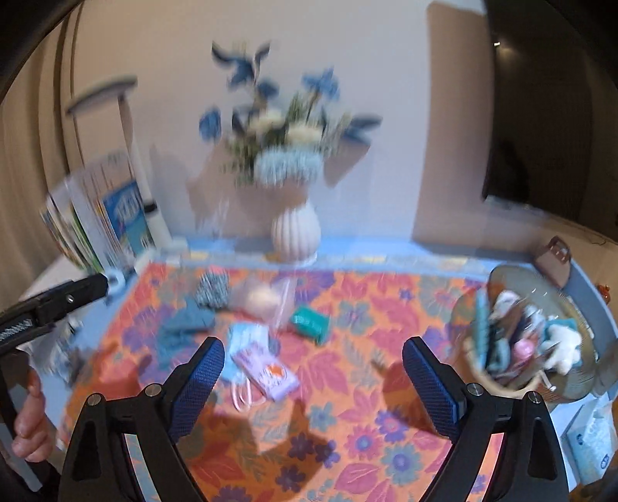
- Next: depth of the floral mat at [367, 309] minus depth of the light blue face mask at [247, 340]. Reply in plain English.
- The offset in depth of the floral mat at [367, 309] relative to the light blue face mask at [247, 340] is 49 mm.
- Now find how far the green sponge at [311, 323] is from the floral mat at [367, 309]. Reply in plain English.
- Straight-line distance, the floral mat at [367, 309] to the green sponge at [311, 323]: 98 mm.
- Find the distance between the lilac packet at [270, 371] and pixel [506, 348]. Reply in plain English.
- The straight-line distance between the lilac packet at [270, 371] and pixel [506, 348] is 244 mm.
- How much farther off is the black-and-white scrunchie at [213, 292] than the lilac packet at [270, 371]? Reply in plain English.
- Depth-wise, the black-and-white scrunchie at [213, 292] exceeds the lilac packet at [270, 371] by 78 mm.
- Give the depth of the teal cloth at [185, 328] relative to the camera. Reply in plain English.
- The distance between the lens and the teal cloth at [185, 328] is 308 mm.
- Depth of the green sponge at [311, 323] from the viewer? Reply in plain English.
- The depth at the green sponge at [311, 323] is 301 mm.
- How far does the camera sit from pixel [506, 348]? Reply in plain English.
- Along the camera's viewing axis, pixel [506, 348] is 140 mm out.
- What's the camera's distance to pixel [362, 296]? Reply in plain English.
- In this image, the depth of pixel [362, 296] is roughly 371 mm.
